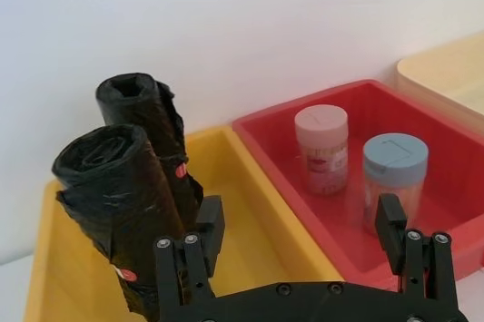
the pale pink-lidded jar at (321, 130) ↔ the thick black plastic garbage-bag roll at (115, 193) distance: 198 mm
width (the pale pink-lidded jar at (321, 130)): 44 mm
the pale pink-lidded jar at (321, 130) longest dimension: 90 mm
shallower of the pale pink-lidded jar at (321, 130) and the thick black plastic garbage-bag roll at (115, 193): The thick black plastic garbage-bag roll
